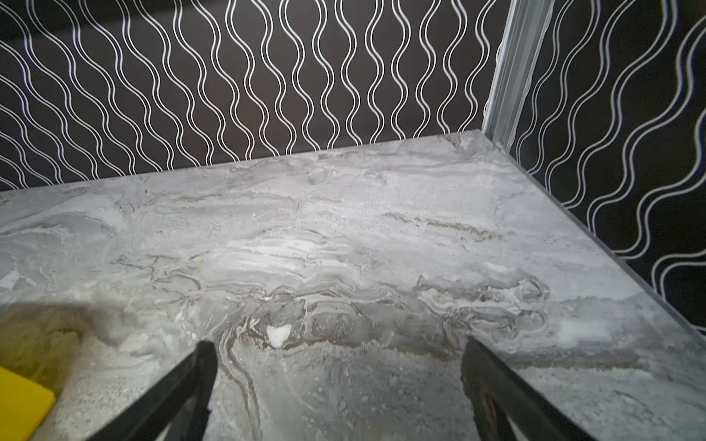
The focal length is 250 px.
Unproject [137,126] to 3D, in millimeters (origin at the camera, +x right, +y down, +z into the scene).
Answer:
(-378, -153, 456)

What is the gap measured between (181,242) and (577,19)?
0.541 metres

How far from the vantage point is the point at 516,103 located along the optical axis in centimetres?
40.6

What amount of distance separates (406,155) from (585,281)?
0.829 ft

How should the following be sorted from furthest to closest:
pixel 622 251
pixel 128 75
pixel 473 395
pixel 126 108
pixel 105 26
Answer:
pixel 126 108 → pixel 128 75 → pixel 105 26 → pixel 622 251 → pixel 473 395

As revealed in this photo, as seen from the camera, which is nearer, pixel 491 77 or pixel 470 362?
pixel 470 362

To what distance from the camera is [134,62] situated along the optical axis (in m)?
0.399

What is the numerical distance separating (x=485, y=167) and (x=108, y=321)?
46.1 cm

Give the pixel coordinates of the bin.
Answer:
(23, 397)

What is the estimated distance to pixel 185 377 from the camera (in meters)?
0.073

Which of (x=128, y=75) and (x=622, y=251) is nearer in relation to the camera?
(x=622, y=251)

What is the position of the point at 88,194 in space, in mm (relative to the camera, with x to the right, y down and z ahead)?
(-442, -33, 429)

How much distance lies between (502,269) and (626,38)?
0.814 ft

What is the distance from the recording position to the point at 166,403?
0.065m

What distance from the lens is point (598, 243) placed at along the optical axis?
0.233m

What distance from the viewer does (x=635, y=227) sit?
0.254 metres

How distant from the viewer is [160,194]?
1.298 feet

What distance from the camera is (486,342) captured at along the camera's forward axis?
18.4 centimetres
